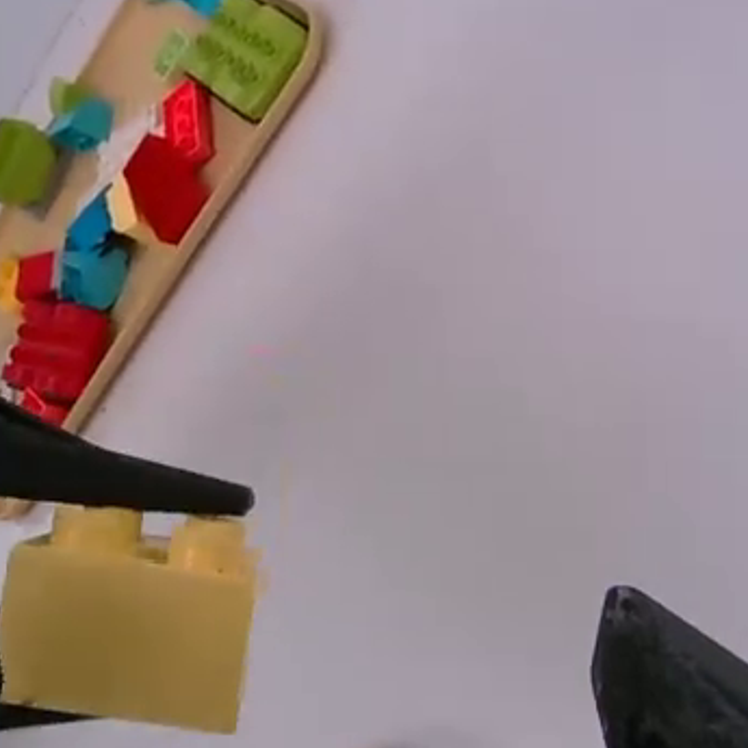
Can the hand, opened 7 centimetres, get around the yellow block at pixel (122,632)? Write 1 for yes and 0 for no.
1
